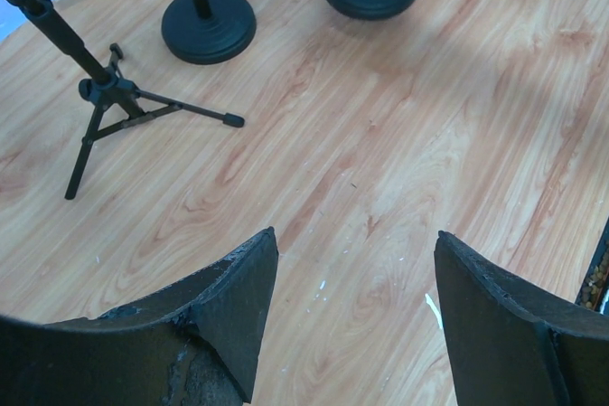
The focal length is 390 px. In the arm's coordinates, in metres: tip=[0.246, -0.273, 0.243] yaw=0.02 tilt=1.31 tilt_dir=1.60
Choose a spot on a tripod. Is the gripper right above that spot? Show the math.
Tripod: pixel (108, 89)
Going straight down, the gripper lands at: (360, 314)
Error right in the image: about -0.234 m
Error up in the image: about 0.187 m
Image right, in the arm's axes = (cos(yaw), sin(yaw)) = (cos(0.02), sin(0.02)) = (1.000, 0.020)
Image up, in the arm's axes = (-sin(yaw), cos(yaw)) = (-0.020, 1.000)
Move = error right * image right + error up * image up = -0.234 * (1.000, 0.020) + 0.187 * (-0.020, 1.000) = (-0.238, 0.182) m
Target = tip + move = (0.246, -0.273) + (-0.238, 0.182) = (0.008, -0.091) m
Length of the move = sqrt((-0.238)^2 + 0.182^2) = 0.300 m
Lined up (within 0.02 m)? 0.300 >= 0.02, so no
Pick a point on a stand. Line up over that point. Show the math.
Stand: pixel (207, 30)
Going straight down, the gripper lands at: (360, 314)
Error right in the image: about -0.181 m
Error up in the image: about 0.313 m
Image right, in the arm's axes = (cos(yaw), sin(yaw)) = (cos(0.02), sin(0.02)) = (1.000, 0.020)
Image up, in the arm's axes = (-sin(yaw), cos(yaw)) = (-0.020, 1.000)
Move = error right * image right + error up * image up = -0.181 * (1.000, 0.020) + 0.313 * (-0.020, 1.000) = (-0.187, 0.309) m
Target = tip + move = (0.246, -0.273) + (-0.187, 0.309) = (0.059, 0.036) m
Length of the move = sqrt((-0.187)^2 + 0.309^2) = 0.361 m
Lined up before moving (within 0.02 m)? 0.361 >= 0.02, so no
